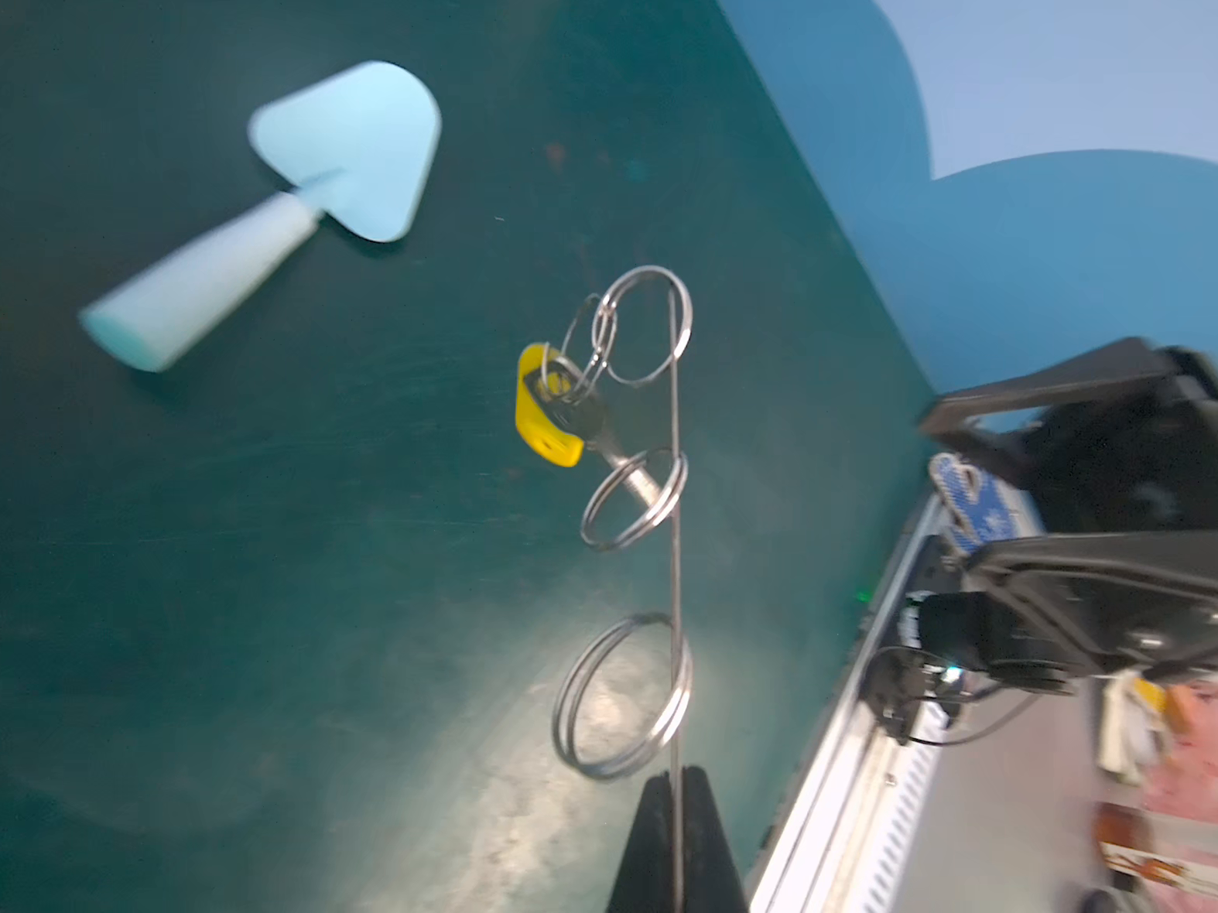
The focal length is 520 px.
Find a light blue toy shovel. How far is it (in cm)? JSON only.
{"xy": [350, 137], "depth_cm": 26.9}
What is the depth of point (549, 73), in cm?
36.8
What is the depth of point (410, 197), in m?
0.282
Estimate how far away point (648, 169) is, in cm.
40.8
